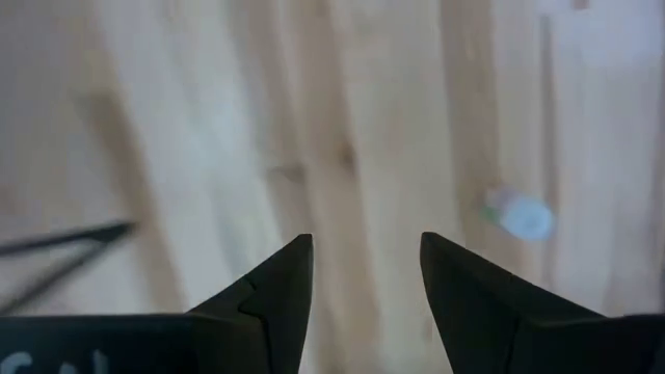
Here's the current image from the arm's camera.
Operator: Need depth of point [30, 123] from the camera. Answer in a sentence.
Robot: The camera is separated from point [30, 123] by 0.261m.
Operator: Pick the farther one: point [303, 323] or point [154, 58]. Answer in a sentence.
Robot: From the camera's viewpoint, the farther of point [303, 323] and point [154, 58] is point [154, 58].
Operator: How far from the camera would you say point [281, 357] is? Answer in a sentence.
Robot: Along the camera's viewing axis, point [281, 357] is 0.069m out.
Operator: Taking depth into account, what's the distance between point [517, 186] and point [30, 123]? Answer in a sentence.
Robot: The direct distance between point [517, 186] and point [30, 123] works out to 0.421m.
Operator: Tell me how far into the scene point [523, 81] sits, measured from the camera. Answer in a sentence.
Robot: From where the picture was taken, point [523, 81] is about 0.299m away.
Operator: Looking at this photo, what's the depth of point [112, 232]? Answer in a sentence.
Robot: The distance from the camera to point [112, 232] comes out to 0.286m.
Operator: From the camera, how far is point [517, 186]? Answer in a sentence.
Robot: Point [517, 186] appears at a camera distance of 0.321m.
